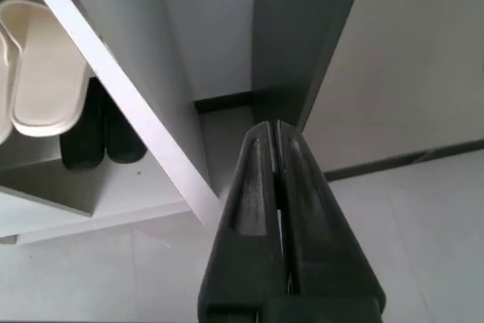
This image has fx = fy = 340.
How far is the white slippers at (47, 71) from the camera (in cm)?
37.8
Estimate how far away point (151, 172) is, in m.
0.846
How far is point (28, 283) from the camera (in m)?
0.926
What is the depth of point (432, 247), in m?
0.960
